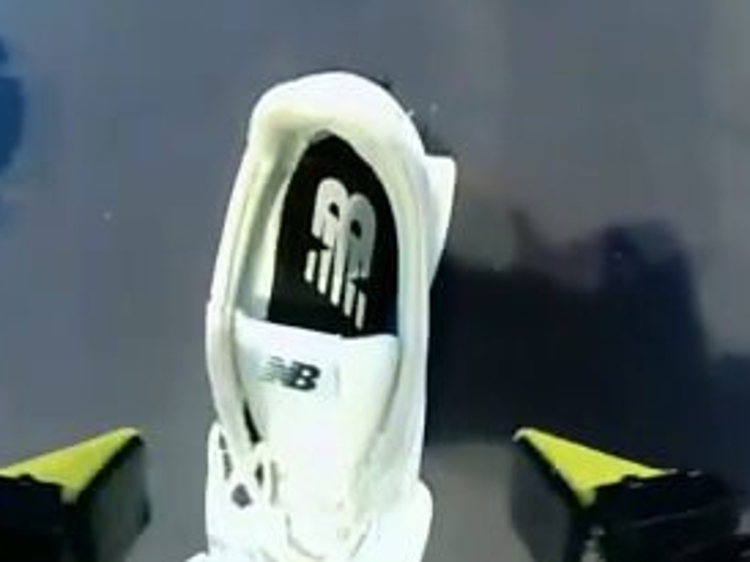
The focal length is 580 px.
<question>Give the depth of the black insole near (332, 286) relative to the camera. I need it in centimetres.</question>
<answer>Depth: 24.7 centimetres.</answer>
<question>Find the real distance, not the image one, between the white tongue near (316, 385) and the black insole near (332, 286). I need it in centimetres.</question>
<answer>My estimate is 7.0 centimetres.</answer>
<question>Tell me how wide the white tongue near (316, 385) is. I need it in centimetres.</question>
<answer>Best guess: 5.0 centimetres.</answer>
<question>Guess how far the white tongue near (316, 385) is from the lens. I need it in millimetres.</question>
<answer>Looks like 183 millimetres.</answer>
